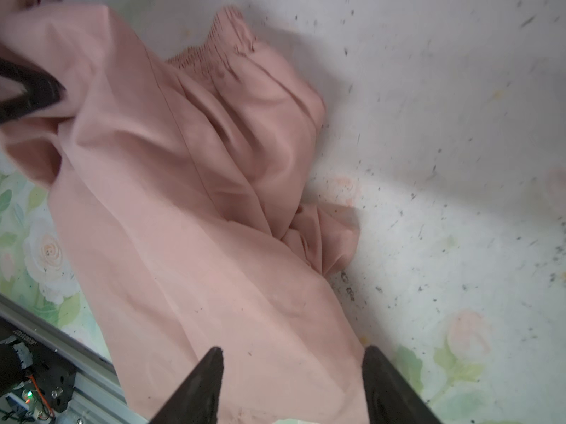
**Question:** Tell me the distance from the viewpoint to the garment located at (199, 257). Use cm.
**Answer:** 14.9

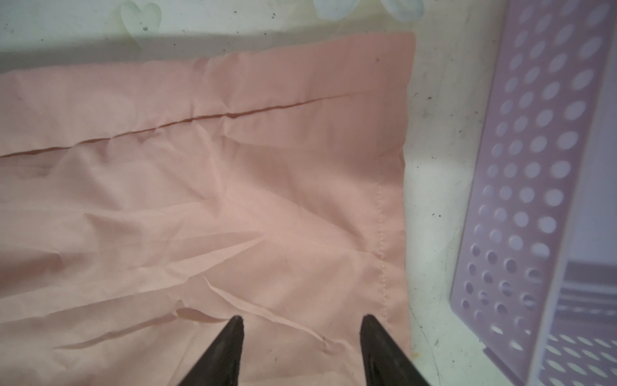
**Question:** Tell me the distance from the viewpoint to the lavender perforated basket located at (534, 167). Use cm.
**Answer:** 13.2

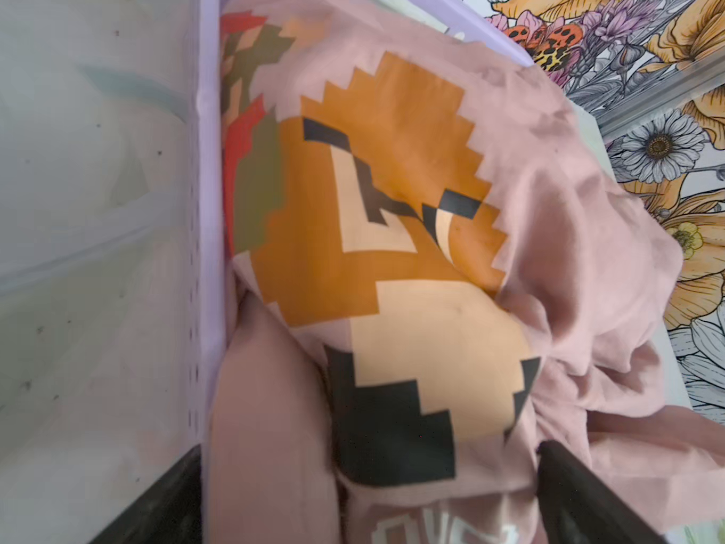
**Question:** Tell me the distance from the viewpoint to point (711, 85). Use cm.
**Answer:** 56.3

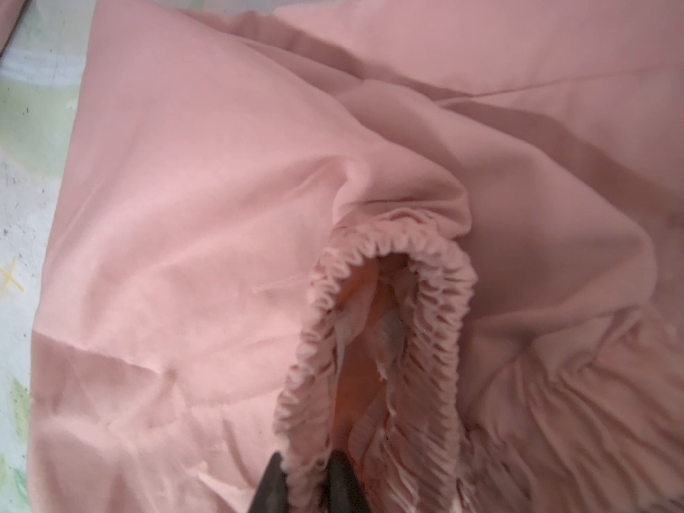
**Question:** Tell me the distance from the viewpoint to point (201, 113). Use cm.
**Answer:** 10.7

